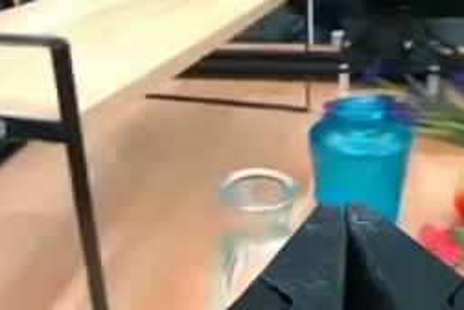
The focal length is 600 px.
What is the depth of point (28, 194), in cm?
51.2
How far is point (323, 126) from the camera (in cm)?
41.1
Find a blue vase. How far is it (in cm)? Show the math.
Location: (359, 141)
Endpoints: (309, 143), (405, 162)
Size in the image = √((405 − 309)² + (162 − 143)²) = 98 px
True size ≈ 6.4 cm
Depth = focal length × true size / size in the image = 600 × 6.4 / 98 = 39.2 cm
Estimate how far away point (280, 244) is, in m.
0.272
